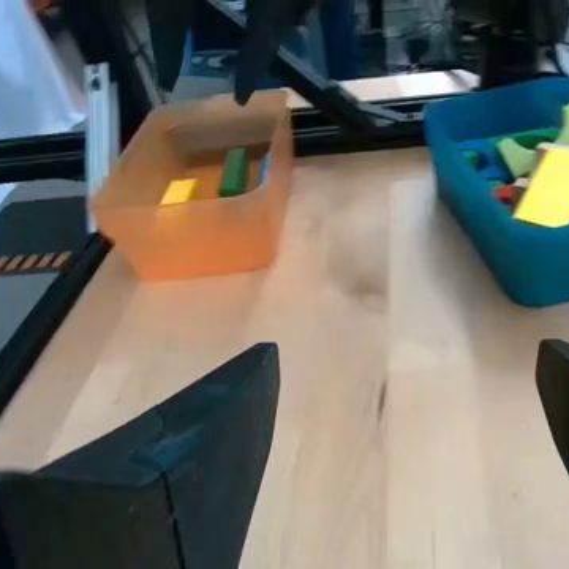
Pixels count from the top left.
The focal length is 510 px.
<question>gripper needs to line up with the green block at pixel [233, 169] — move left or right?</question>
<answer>left</answer>
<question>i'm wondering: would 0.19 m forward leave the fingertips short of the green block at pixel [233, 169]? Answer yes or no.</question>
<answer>yes</answer>
